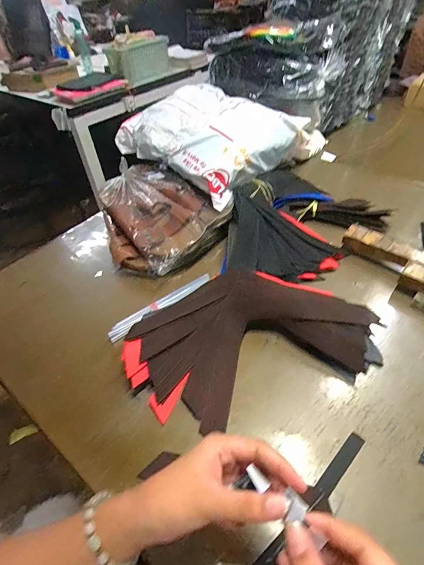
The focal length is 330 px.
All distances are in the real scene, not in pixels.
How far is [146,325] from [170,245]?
16.7cm

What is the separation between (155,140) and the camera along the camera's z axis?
675 mm

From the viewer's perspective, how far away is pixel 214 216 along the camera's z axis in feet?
2.001

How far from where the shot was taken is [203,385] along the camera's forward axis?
0.450m

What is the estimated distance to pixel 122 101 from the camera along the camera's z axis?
1401 mm

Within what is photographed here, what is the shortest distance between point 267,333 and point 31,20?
7.672 ft

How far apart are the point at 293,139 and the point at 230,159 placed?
0.564 feet

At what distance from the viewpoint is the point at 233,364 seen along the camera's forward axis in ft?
1.527

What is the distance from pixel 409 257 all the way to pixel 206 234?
33.9 centimetres

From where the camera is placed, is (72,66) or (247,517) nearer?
(247,517)

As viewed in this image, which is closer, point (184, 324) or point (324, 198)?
point (184, 324)

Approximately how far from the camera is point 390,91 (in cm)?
123.2

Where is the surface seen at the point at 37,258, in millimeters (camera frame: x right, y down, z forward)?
(-379, -51, 714)

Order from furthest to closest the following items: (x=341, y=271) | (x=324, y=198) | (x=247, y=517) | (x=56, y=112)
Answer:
(x=56, y=112) → (x=324, y=198) → (x=341, y=271) → (x=247, y=517)

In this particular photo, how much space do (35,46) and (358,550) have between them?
2.724m

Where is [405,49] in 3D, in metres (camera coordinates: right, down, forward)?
(0.923, -1.113, 1.576)

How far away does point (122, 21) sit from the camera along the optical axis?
153.1 centimetres

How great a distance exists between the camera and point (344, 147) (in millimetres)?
1136

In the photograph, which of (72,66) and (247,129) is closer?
(247,129)

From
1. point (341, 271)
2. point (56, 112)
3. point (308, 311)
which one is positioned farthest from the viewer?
point (56, 112)

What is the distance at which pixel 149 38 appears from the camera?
1.399m

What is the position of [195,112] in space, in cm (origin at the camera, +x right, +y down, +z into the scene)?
(-3.5, -35.4, 68.4)

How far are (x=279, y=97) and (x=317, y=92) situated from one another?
88 millimetres
